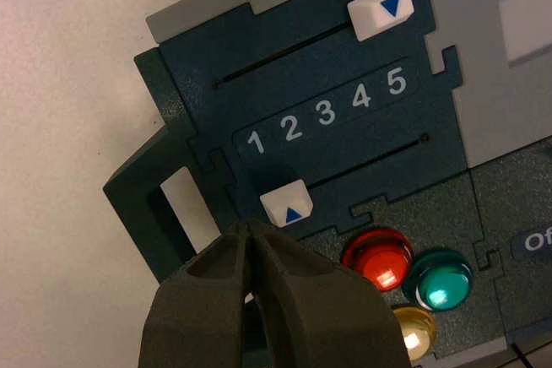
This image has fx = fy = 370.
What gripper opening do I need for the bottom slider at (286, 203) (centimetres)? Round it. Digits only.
2
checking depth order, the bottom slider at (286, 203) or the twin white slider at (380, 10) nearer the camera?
twin white slider
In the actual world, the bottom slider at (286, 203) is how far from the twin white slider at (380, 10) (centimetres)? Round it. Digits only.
8
